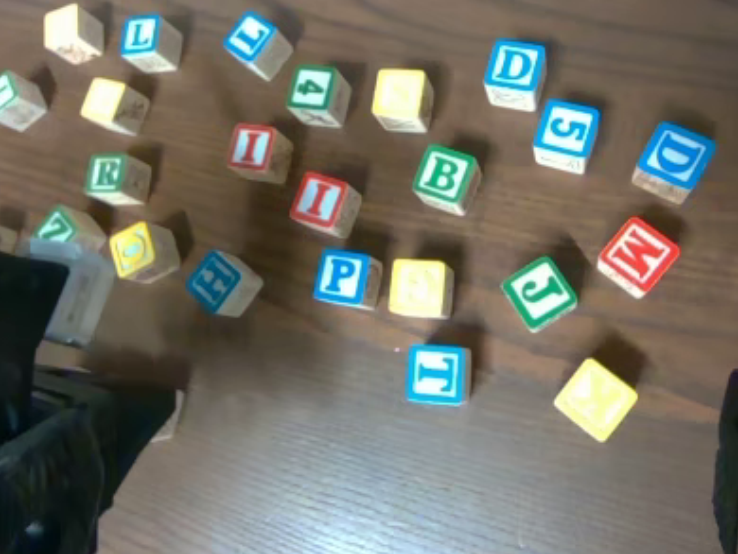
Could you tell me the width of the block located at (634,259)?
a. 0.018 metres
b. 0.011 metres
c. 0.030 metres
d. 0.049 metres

c

